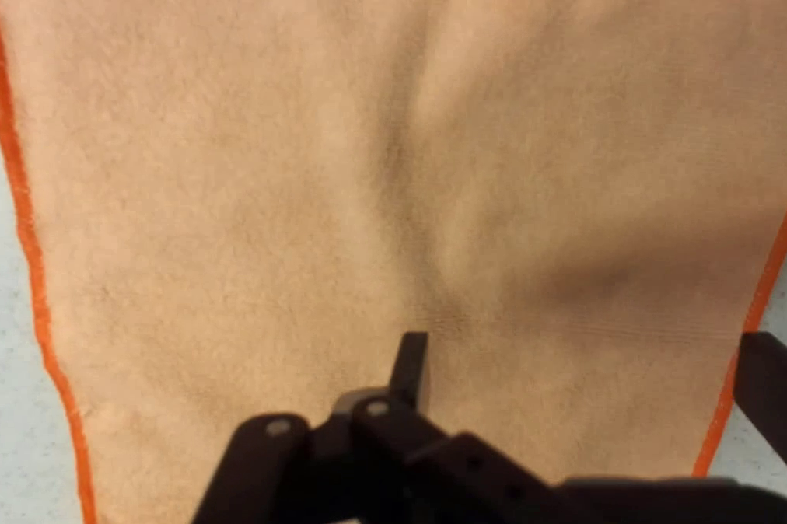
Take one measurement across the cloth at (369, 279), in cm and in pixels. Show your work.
Real span ~ 26.7 cm
Endpoints: (43, 279), (760, 279)
Span in pixels = 760 - 43 = 717 px
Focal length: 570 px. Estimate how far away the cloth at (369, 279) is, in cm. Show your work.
Depth = focal length * real span / span in pixels = 570 * 26.7 / 717 = 21.2 cm
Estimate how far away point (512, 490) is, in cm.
8.6
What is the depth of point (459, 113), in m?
0.188
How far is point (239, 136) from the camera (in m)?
0.189
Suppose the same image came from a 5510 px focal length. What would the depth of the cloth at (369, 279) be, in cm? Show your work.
Depth = focal length * real span / span in pixels = 5510 * 26.7 / 717 = 205.2 cm
